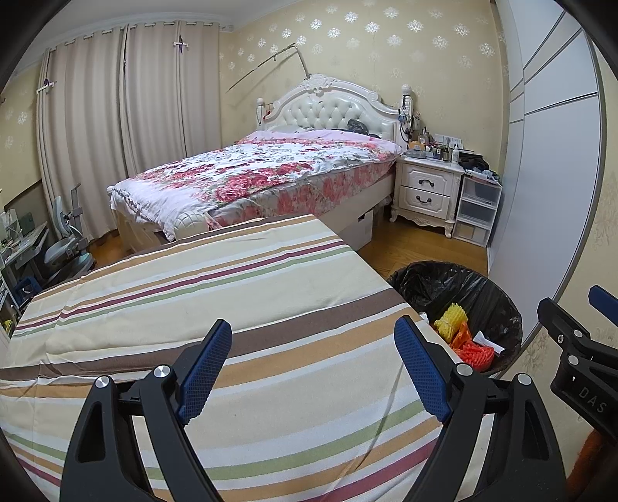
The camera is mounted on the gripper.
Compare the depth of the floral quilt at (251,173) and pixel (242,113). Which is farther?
pixel (242,113)
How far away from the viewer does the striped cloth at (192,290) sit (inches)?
11.8 in
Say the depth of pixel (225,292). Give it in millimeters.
295 mm
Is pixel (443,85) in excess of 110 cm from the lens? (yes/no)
yes
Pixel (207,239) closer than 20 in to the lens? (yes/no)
yes
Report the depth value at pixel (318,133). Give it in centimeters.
188.5 cm
